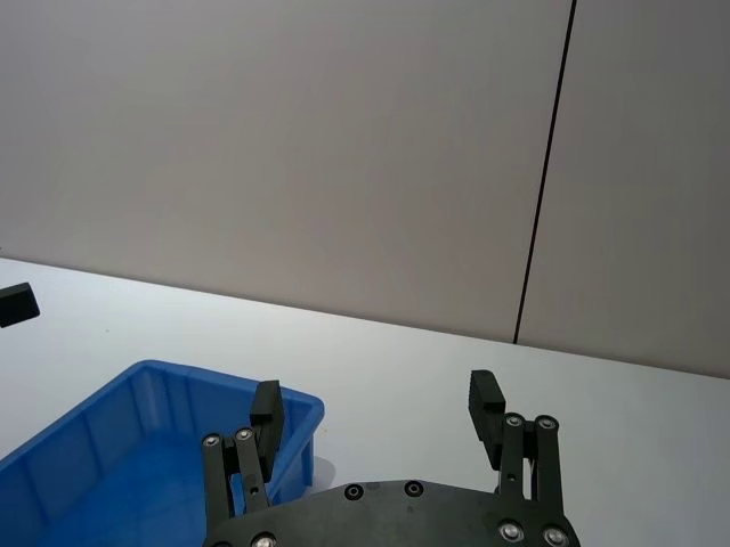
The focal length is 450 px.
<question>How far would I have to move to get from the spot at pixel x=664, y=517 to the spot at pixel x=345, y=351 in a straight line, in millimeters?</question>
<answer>approx. 336 millimeters</answer>
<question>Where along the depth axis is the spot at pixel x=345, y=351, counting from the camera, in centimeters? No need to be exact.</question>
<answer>approx. 54 centimeters</answer>
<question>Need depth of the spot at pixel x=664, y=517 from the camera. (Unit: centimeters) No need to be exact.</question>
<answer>approx. 34 centimeters</answer>
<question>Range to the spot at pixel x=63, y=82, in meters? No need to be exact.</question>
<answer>approx. 0.61 meters</answer>
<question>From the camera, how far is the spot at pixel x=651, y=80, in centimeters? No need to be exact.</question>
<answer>approx. 43 centimeters</answer>
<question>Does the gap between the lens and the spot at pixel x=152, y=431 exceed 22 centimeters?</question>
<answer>yes</answer>
